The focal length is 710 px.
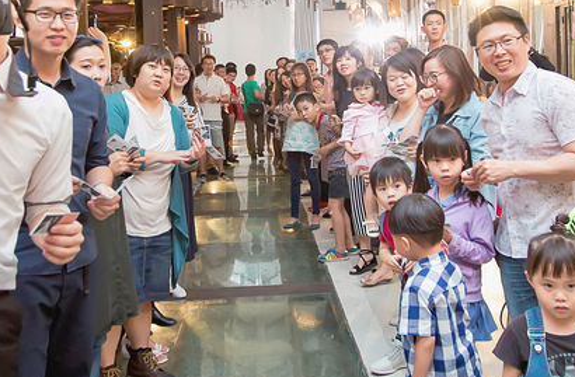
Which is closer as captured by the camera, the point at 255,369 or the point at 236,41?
the point at 255,369

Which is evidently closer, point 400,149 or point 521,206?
point 521,206

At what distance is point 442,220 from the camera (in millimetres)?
2364

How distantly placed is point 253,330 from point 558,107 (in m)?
2.68

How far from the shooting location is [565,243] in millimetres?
1782

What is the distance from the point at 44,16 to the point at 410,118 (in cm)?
220

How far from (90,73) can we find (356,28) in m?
21.9

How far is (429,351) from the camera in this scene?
227cm

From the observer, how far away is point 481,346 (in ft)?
13.1

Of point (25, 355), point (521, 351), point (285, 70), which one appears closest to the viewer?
point (521, 351)

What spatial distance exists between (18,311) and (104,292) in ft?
3.85

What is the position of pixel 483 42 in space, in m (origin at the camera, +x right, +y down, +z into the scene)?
(0.71, -0.53, 2.49)

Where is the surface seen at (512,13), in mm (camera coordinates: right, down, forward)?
(819, -636, 2492)

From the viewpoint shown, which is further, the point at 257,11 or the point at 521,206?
the point at 257,11

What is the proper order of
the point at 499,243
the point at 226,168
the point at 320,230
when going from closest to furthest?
1. the point at 499,243
2. the point at 320,230
3. the point at 226,168

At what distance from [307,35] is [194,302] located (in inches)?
931

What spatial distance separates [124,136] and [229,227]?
4219 millimetres

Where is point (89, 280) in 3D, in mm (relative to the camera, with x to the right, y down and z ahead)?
(-658, 306, 2475)

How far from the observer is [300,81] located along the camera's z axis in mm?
7518

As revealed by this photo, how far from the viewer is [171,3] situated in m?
10.5

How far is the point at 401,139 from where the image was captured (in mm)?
3905

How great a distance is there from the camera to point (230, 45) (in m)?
27.8

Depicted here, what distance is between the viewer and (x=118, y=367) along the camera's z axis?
148 inches
